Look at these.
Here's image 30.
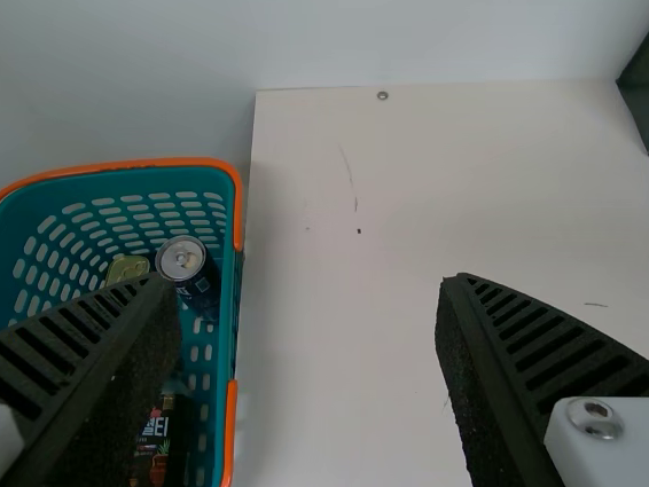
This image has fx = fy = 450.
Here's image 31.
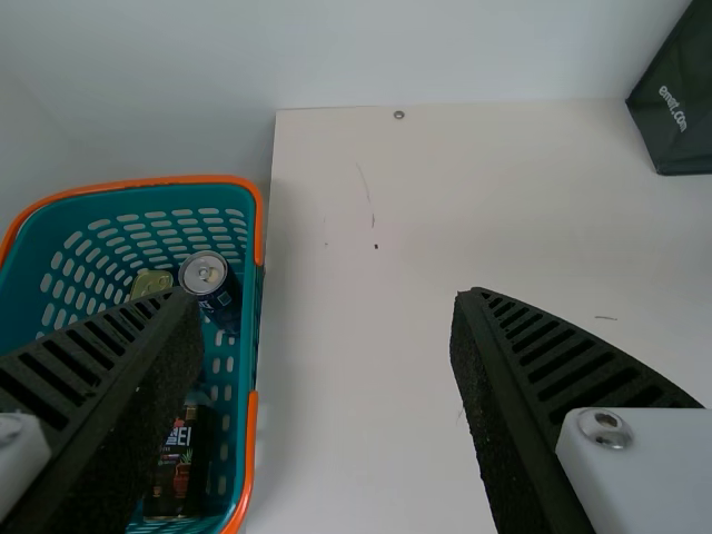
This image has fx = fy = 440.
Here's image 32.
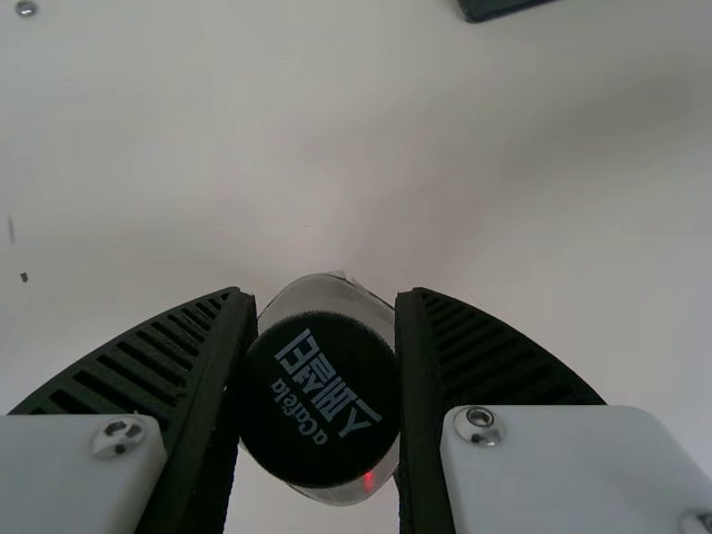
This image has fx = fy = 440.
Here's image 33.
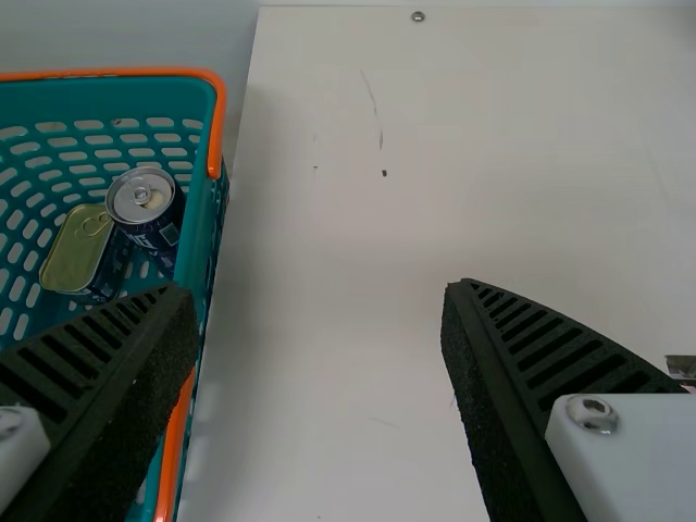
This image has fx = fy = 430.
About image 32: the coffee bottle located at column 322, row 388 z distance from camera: 9.8 cm.
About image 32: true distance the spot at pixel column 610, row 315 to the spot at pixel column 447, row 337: 24.4 cm.
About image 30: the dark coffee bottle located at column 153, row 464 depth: 47.2 cm.
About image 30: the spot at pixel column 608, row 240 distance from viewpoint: 48.1 cm.
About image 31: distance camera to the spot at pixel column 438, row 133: 58.0 cm.
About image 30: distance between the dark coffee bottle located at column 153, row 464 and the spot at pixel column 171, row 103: 45.9 cm.
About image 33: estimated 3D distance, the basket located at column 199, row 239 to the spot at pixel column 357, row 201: 13.1 cm.
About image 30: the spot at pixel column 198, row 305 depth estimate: 53.5 cm.
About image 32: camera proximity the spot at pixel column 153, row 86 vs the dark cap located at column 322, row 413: The dark cap located at column 322, row 413.
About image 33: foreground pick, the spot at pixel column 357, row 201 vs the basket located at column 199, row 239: The basket located at column 199, row 239.
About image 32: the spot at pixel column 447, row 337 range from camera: 10.0 cm.
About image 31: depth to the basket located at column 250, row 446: 35.1 cm.
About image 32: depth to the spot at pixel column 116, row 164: 30.3 cm.
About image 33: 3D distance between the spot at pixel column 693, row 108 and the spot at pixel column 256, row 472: 47.8 cm.
